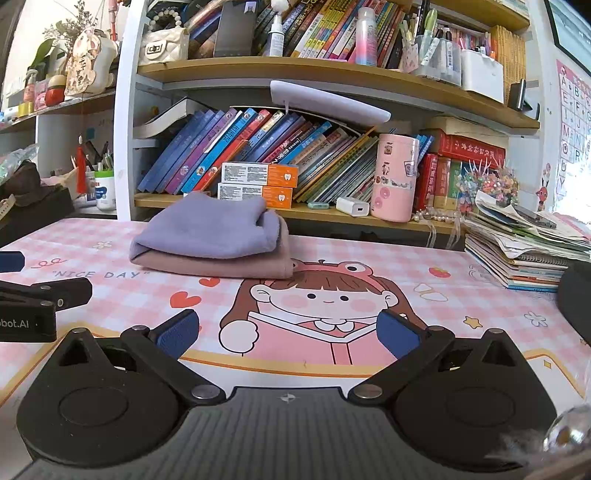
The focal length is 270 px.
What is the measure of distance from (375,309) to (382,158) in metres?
0.311

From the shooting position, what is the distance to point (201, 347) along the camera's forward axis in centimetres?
20.8

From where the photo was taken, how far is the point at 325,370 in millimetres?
195

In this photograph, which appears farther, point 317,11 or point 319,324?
point 317,11

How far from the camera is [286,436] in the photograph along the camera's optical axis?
4.1 centimetres

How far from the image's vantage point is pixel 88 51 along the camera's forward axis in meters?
0.370

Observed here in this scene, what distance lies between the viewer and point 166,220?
0.355 meters

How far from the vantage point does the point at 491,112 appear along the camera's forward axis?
43.0 centimetres

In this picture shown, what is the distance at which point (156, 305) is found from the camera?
0.256 meters

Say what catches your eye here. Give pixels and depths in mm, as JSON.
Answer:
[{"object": "pink checked desk mat", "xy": [480, 295], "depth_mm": 312}, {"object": "pink cup", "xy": [393, 177], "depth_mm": 467}, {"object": "lavender cloth", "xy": [207, 229], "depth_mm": 344}, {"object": "crowded bookshelf", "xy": [332, 70], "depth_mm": 435}, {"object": "dusty pink cloth", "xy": [229, 264], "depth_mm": 317}]

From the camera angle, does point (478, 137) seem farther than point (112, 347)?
Yes

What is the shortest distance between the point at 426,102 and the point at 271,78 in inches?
13.71

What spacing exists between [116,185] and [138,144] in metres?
0.100

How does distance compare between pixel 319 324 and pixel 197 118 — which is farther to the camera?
pixel 197 118

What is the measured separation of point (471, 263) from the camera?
1.401ft

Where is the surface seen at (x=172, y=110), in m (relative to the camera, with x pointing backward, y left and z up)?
(-0.482, 0.231, 0.277)

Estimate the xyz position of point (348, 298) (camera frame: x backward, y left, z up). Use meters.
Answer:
(-0.302, -0.071, -0.059)

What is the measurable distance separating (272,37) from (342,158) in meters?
0.292
